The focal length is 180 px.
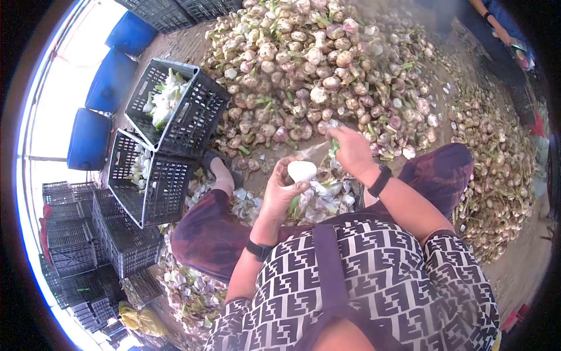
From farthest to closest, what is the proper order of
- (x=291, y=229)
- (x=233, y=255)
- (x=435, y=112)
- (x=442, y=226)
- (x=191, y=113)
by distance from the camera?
(x=435, y=112) → (x=191, y=113) → (x=291, y=229) → (x=233, y=255) → (x=442, y=226)

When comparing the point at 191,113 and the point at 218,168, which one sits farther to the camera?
the point at 218,168

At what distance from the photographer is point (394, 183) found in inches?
12.23

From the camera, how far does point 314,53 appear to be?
1.537ft

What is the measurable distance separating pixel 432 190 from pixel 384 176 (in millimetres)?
193

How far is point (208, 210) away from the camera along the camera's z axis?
1.414 ft

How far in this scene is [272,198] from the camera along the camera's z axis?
33.7 centimetres

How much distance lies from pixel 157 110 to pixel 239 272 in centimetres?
66.8

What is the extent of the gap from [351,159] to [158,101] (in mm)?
756

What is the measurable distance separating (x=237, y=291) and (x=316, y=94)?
0.605 meters

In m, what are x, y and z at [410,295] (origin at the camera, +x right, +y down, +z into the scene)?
(0.127, 0.127, 0.121)

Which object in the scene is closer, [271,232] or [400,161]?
[271,232]

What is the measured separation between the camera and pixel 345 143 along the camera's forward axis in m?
0.333

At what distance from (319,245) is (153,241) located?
33.07 inches

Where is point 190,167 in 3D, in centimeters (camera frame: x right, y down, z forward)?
(-39.8, -2.8, 64.3)

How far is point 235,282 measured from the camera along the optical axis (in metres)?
0.306

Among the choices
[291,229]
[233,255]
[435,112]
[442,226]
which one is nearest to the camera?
[442,226]

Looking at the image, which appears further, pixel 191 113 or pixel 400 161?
pixel 400 161

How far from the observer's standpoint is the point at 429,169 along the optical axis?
353 mm

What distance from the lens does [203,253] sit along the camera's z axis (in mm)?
319

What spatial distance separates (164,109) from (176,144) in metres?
0.202

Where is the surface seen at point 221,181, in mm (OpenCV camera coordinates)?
(-243, 26, 612)

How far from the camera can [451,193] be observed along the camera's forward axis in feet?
0.996
